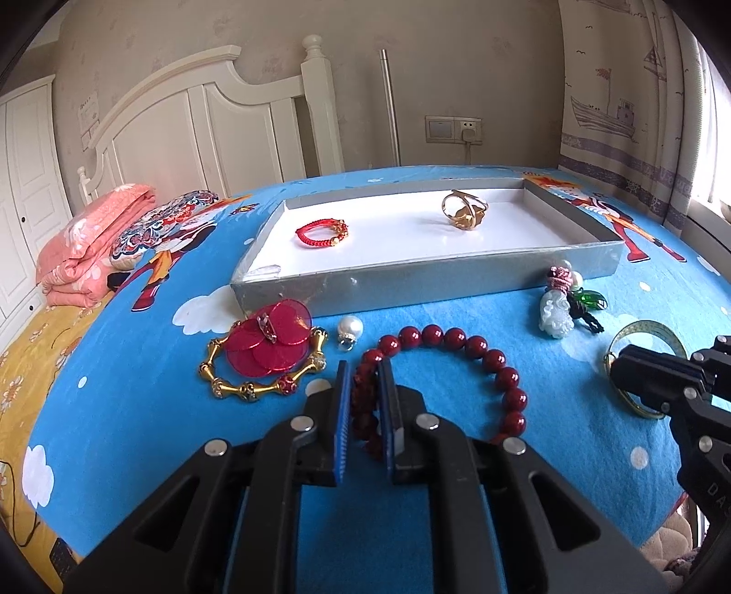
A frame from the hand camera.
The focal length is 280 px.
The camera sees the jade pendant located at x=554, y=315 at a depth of 13.1 centimeters.
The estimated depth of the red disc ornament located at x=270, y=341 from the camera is 13.2 centimeters.
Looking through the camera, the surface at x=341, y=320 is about 15.1 centimeters away.
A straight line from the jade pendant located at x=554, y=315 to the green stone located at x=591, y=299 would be 4.4 centimeters long.
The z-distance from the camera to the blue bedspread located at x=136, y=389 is 13.4 centimeters.
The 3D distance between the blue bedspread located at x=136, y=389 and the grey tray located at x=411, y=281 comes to 19.1 centimeters.
